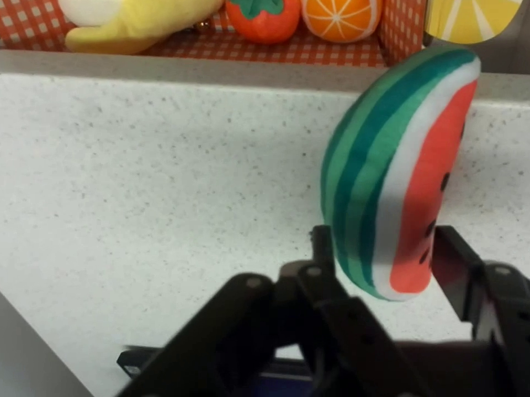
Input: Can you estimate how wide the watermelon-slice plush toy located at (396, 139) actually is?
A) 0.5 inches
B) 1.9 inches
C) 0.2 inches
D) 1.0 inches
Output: B) 1.9 inches
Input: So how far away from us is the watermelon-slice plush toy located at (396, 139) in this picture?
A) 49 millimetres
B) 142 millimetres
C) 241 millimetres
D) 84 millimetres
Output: B) 142 millimetres
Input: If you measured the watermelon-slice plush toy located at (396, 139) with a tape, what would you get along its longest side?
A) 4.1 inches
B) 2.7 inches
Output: A) 4.1 inches
